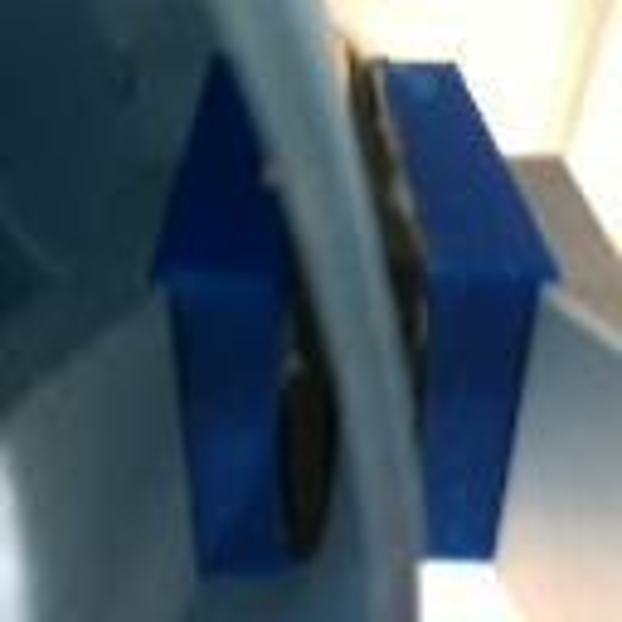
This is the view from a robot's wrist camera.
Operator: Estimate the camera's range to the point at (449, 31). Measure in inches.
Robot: That's 16.3 in.
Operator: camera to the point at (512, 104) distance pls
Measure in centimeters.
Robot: 43.0 cm.
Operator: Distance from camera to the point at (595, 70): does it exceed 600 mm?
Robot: no
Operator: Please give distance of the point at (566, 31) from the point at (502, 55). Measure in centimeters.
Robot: That's roughly 5.1 cm.
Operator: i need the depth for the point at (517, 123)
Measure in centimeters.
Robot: I'd say 43.2 cm.
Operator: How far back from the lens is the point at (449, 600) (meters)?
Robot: The point at (449, 600) sits about 0.457 m away.
